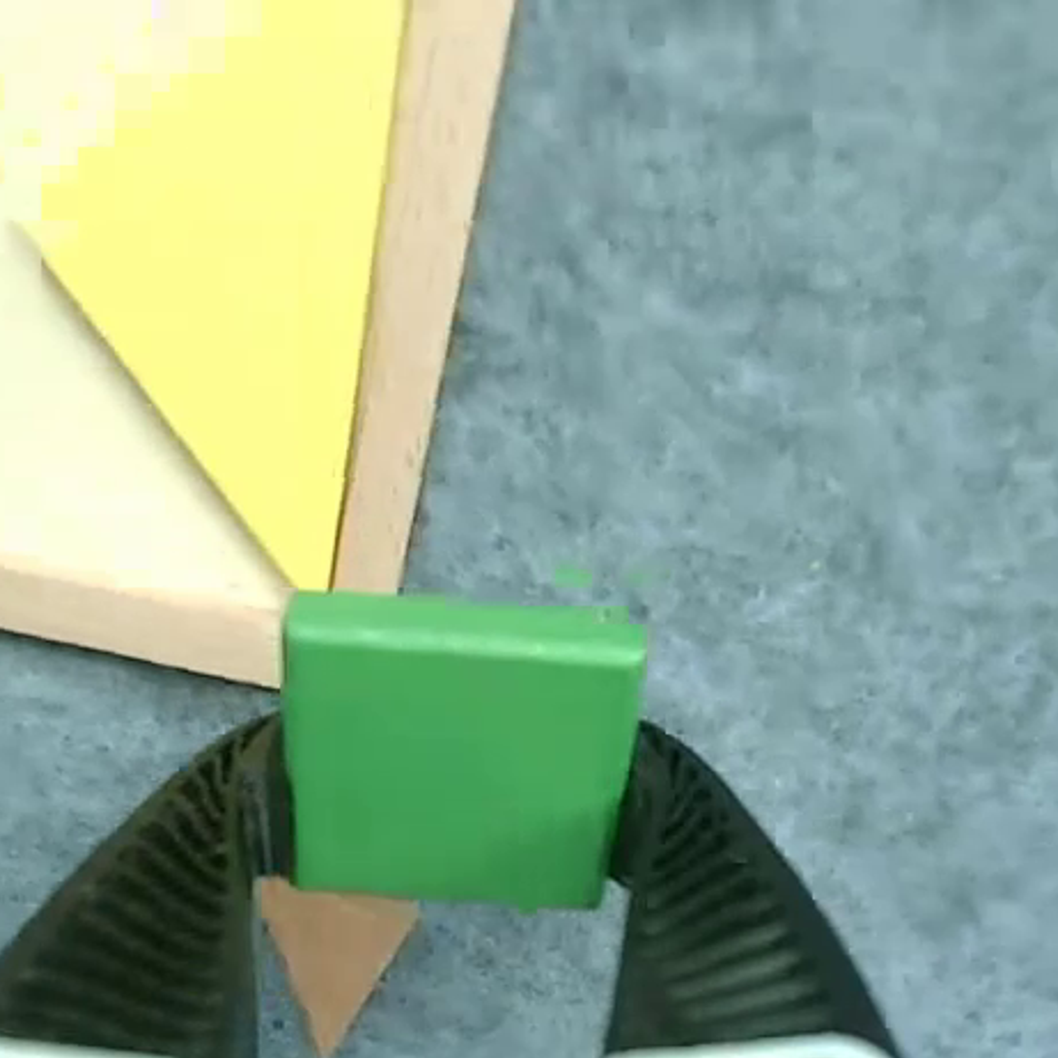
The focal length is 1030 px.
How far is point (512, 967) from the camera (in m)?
0.177
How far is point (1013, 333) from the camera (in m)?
0.153
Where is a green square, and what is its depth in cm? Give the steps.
Location: (457, 744)
Edges: (283, 741), (629, 762)
Size in the image = sqrt((629 - 283)^2 + (762 - 741)^2) = 347 px
Actual size: about 3.7 cm
Depth = focal length * actual size / size in the image = 1030 * 3.7 / 347 = 11.0 cm
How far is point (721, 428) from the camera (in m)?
0.157
